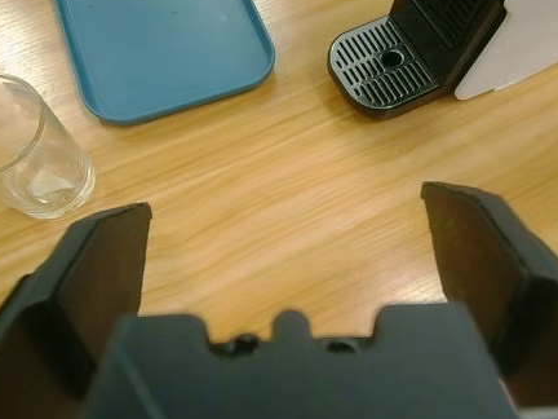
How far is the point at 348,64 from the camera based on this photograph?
0.334 m

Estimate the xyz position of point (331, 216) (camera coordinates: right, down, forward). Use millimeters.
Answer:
(42, 6, 311)

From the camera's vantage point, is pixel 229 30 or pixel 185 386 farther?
pixel 229 30

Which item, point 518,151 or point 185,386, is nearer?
point 185,386

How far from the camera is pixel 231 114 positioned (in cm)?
34.0

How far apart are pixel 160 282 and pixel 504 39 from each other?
0.307 m

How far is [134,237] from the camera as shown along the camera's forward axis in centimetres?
11.3

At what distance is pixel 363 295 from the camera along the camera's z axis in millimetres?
289

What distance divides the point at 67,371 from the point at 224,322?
0.673 feet

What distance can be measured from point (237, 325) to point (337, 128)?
0.186 metres

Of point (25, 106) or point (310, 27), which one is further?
point (310, 27)

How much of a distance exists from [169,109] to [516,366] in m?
0.310

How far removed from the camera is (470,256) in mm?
92

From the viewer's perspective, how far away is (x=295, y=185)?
319 mm

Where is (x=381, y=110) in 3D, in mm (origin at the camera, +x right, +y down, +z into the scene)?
(85, -81, 323)

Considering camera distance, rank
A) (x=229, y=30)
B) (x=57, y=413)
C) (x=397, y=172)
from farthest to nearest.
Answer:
(x=229, y=30) > (x=397, y=172) > (x=57, y=413)

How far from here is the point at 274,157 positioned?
0.327 m

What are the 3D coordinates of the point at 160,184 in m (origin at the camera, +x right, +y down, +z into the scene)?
(-0.096, -0.020, 0.314)

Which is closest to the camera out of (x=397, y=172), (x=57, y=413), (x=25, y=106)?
(x=57, y=413)

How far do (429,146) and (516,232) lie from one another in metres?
0.274

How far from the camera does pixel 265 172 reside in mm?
322

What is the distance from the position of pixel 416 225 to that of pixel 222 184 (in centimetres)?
16.2

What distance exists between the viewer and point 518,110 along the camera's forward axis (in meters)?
0.355
